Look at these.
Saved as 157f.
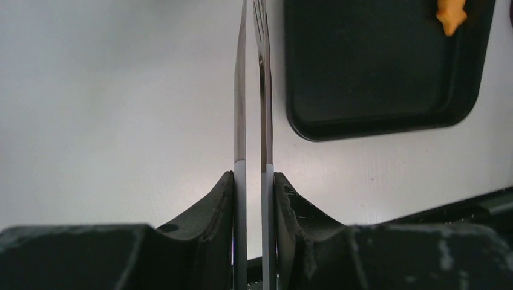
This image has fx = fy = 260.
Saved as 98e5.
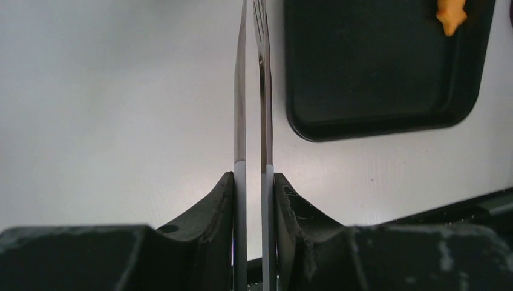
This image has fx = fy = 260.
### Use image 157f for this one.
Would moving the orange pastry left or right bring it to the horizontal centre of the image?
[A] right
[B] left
[B] left

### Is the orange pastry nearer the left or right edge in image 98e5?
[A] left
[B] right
[B] right

